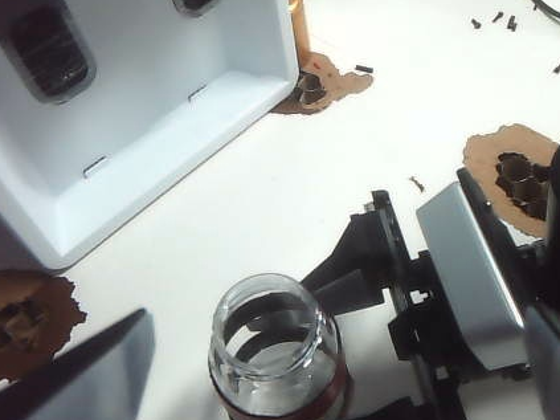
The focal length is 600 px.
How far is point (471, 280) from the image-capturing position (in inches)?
8.90

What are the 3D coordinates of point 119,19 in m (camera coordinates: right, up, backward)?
(-0.107, 0.128, -0.408)

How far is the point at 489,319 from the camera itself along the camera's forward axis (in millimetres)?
218

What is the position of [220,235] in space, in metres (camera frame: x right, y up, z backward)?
(-0.043, -0.018, -0.449)

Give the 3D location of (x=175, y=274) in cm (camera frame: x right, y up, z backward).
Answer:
(-7.3, -4.5, -43.6)

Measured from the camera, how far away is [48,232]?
0.428 meters

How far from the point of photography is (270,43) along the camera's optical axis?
0.476 meters

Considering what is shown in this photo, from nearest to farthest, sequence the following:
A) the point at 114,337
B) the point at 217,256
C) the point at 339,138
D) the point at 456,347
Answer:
the point at 114,337, the point at 456,347, the point at 217,256, the point at 339,138

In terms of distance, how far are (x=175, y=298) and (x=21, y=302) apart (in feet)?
0.360

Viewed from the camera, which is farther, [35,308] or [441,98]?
[441,98]

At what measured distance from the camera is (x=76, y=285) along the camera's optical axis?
0.444m

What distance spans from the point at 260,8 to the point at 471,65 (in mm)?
199

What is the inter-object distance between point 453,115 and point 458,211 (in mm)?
272

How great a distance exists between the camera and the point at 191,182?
481 mm

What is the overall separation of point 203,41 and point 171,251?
16.7cm

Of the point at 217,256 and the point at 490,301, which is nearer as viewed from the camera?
the point at 490,301

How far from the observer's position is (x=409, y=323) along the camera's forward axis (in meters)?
0.278

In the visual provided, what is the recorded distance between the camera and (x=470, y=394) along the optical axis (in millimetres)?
359

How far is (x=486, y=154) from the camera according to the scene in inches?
18.08

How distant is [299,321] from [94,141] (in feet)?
0.828

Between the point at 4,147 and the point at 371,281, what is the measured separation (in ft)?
0.817

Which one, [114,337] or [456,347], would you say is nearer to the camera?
[114,337]

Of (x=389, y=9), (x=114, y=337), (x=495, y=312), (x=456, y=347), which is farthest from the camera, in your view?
(x=389, y=9)
